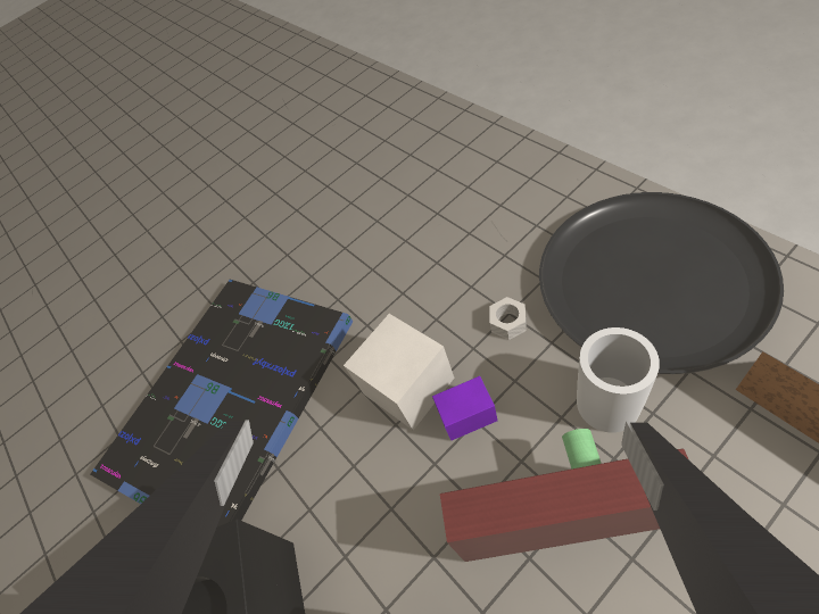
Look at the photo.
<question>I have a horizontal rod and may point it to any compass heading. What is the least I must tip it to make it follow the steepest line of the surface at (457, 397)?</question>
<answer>About 0 deg</answer>
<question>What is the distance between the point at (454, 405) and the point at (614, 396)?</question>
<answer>About 9.9 centimeters</answer>
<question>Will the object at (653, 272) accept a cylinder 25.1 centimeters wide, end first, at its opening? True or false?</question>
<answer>False</answer>
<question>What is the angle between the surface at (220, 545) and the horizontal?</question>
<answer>About 0 deg</answer>
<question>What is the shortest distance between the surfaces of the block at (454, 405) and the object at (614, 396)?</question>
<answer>About 5.2 centimeters</answer>
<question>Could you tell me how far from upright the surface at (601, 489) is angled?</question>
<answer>About 90 deg</answer>
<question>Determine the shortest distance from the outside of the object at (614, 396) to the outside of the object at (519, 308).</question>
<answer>About 5.6 centimeters</answer>
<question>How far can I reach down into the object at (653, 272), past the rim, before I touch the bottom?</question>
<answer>About 1.1 centimeters</answer>
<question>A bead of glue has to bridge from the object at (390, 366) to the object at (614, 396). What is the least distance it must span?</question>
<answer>About 8.4 centimeters</answer>
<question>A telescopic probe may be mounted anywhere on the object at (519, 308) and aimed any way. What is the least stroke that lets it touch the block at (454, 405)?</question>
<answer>About 4.5 centimeters</answer>
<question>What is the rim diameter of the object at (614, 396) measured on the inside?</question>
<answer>About 3.3 centimeters</answer>
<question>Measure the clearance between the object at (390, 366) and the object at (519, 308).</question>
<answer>About 4.6 centimeters</answer>
